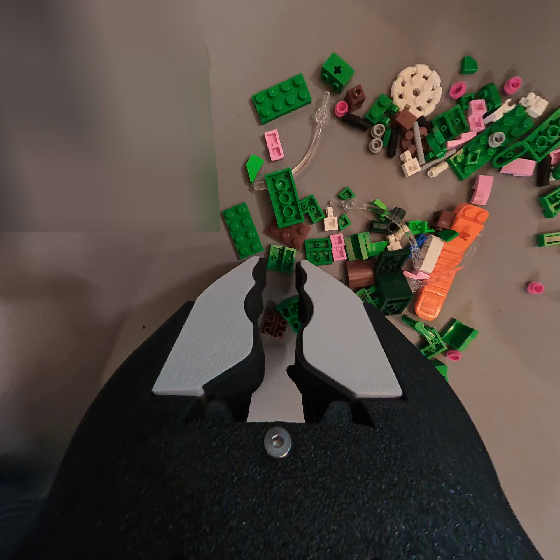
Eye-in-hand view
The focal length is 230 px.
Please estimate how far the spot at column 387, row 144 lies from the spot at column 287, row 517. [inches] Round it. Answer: 7
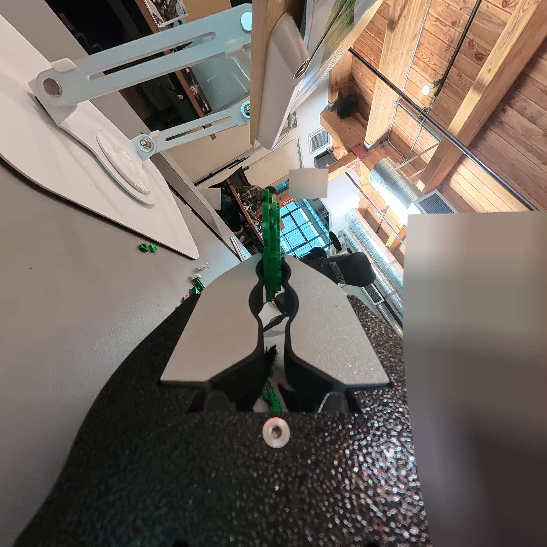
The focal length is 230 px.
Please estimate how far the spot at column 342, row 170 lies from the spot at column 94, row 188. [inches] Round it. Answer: 179
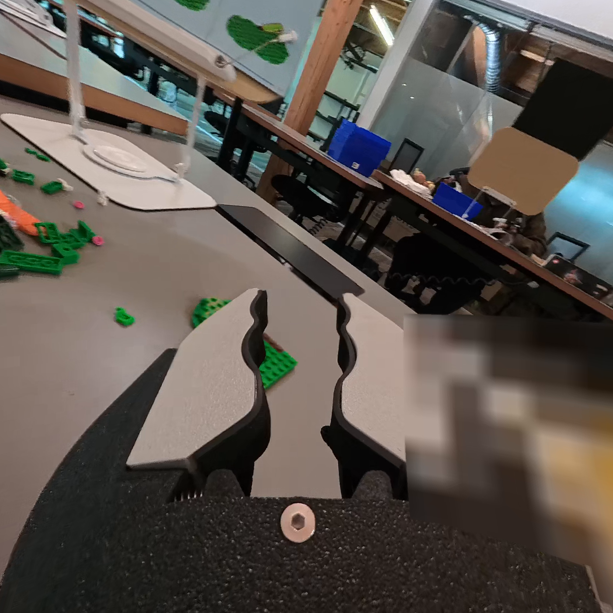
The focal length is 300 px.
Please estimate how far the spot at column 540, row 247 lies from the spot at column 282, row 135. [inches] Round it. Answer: 65
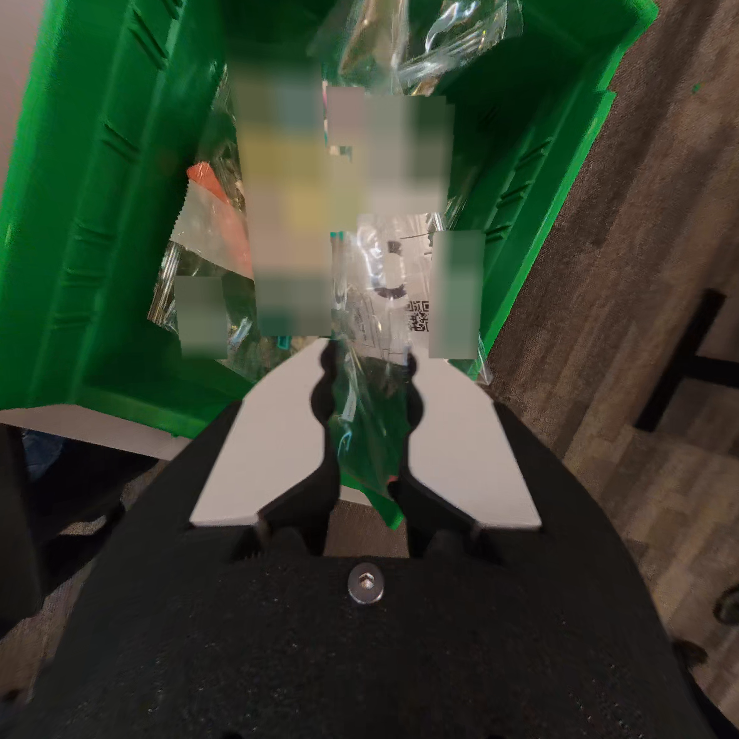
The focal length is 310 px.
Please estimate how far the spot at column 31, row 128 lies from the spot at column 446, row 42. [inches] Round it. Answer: 6
